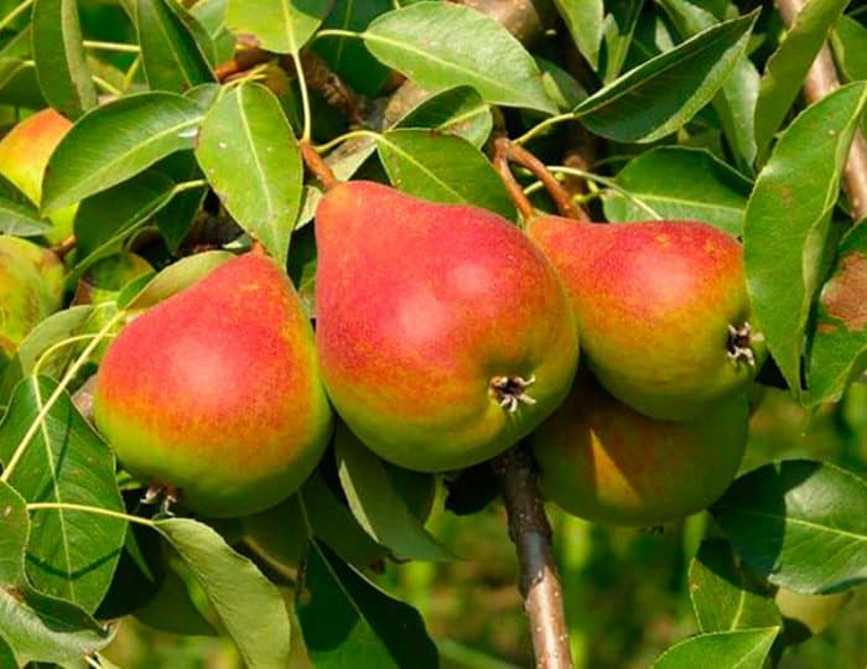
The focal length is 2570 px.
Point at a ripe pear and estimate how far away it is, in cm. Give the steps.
Pixel: (437, 327)
Edges: (338, 186), (514, 441)
Apparent span = sqrt((514 - 338)^2 + (441 - 186)^2) = 310 px
True span: about 8.2 cm
Depth = focal length * true span / apparent span = 2570 * 8.2 / 310 = 68.0 cm
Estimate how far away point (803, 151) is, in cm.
68.5
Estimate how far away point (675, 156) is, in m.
0.776
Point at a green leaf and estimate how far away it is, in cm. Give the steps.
Pixel: (254, 165)
Edges: (233, 91), (283, 264)
Apparent span = sqrt((283 - 233)^2 + (264 - 91)^2) = 180 px
True span: about 5.1 cm
Depth = focal length * true span / apparent span = 2570 * 5.1 / 180 = 72.8 cm
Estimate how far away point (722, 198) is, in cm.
77.3
